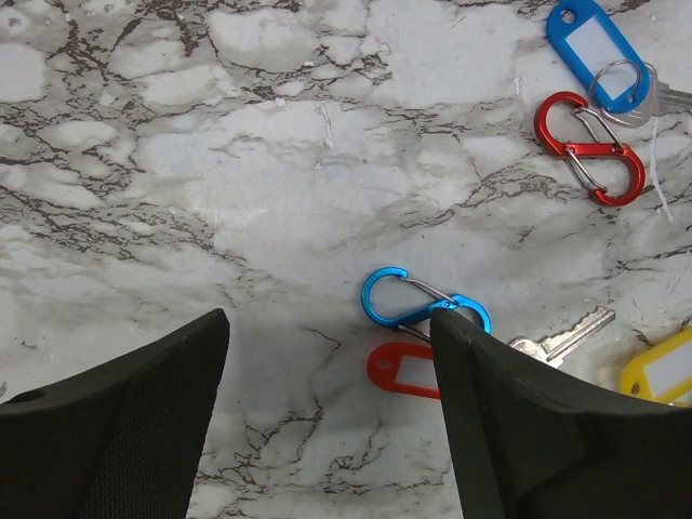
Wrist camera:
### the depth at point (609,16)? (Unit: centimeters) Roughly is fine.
Roughly 16 centimeters

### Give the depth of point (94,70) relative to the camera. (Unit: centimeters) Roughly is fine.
Roughly 15 centimeters

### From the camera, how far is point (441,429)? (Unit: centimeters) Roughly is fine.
Roughly 17 centimeters

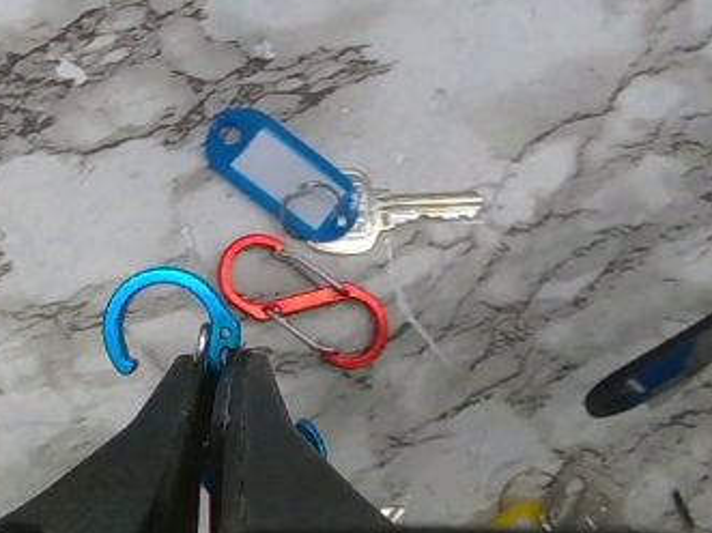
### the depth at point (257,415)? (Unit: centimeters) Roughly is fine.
Roughly 11 centimeters

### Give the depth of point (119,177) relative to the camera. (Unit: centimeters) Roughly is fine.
Roughly 23 centimeters

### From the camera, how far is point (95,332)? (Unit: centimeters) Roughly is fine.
Roughly 22 centimeters

